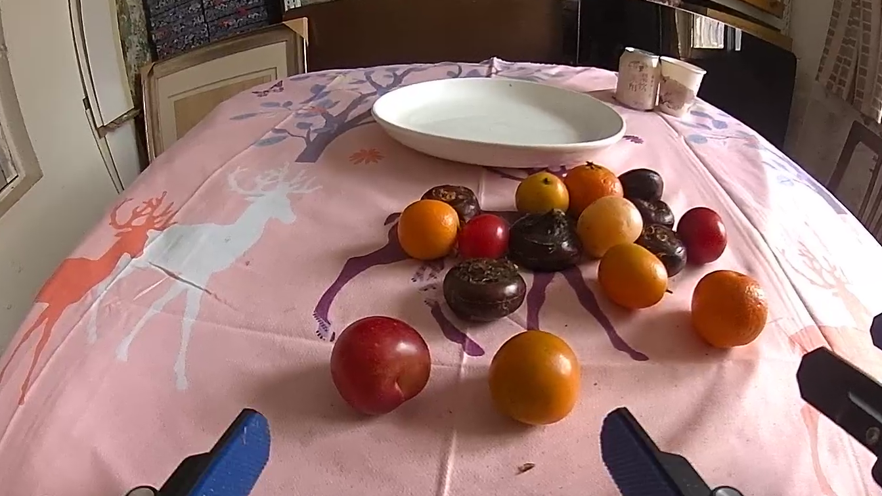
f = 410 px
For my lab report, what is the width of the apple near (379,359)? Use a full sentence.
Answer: To grasp the apple near (379,359), the gripper must open about 0.040 m.
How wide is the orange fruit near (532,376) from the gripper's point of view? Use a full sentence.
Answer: The physical width of the orange fruit near (532,376) comes out to 0.036 m.
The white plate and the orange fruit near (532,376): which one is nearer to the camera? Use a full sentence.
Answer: In the depth comparison of the white plate and the orange fruit near (532,376), the closer one is the orange fruit.
